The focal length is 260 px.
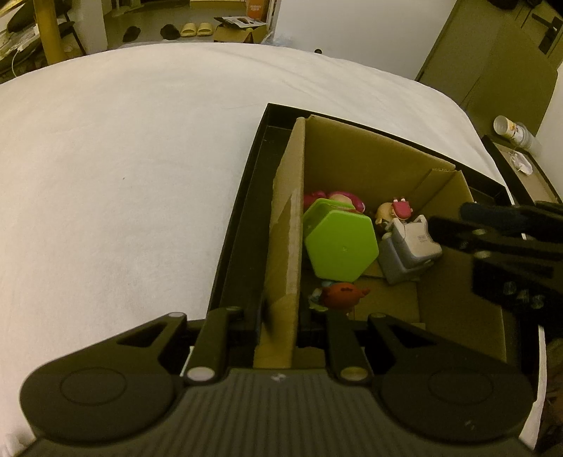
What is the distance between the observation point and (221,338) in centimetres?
8.0

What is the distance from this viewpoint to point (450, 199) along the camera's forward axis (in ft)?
0.672

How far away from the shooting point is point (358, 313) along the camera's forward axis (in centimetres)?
20.9

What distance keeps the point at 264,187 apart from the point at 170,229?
0.344 feet

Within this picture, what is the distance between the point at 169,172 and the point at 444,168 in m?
0.276

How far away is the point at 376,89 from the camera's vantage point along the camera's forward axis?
1.388 ft

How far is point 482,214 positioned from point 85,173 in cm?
39.1

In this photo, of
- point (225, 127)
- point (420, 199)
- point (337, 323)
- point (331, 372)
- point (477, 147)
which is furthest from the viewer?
point (477, 147)

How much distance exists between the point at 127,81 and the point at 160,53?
0.381 ft

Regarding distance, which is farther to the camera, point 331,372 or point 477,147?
point 477,147

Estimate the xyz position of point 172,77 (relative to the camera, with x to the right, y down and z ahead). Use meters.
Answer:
(-0.171, -0.258, 0.348)

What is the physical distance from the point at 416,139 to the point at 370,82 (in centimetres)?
16.7

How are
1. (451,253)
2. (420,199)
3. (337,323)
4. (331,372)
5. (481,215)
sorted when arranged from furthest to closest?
(420,199)
(451,253)
(481,215)
(337,323)
(331,372)

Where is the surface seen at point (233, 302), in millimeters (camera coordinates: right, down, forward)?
(-36, 54, 207)

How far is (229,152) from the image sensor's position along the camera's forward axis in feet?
0.943

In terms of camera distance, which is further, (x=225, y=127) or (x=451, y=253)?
(x=225, y=127)

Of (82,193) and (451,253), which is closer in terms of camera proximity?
(451,253)

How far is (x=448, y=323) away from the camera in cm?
17.9

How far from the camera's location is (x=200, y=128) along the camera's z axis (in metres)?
0.301

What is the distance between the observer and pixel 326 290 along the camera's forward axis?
0.565 feet

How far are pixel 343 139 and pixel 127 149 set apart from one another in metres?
0.247

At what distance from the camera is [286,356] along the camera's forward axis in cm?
10.1

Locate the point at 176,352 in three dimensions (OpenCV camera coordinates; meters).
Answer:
(-0.034, 0.039, 0.078)
